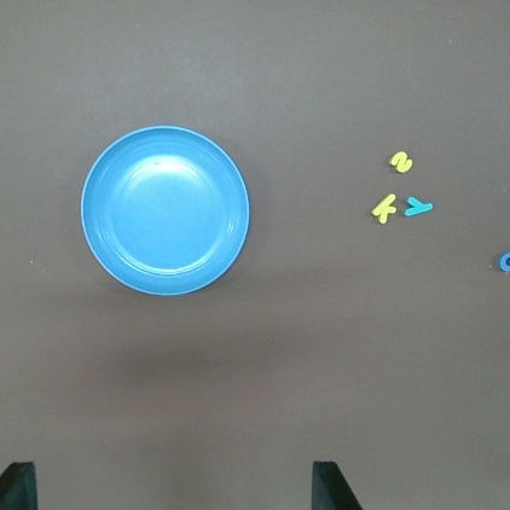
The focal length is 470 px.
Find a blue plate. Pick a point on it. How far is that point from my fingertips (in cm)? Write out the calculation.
Where the fingertips would meet: at (176, 472), depth ≈ 16.4 cm
Blue plate: at (166, 212), depth ≈ 57.0 cm
Forward = object depth − fingertip depth = 57.0 − 16.4 = 40.6 cm
Right of the fingertips ≈ -3.8 cm
Down from the fingertips ≈ -16.3 cm
Total distance = √(forward² + right² + down²) = √(40.6² + (-3.8)² + (-16.3)²) = 43.9 cm
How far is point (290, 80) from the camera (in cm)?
54.1
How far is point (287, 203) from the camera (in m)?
0.58
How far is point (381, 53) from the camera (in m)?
0.54
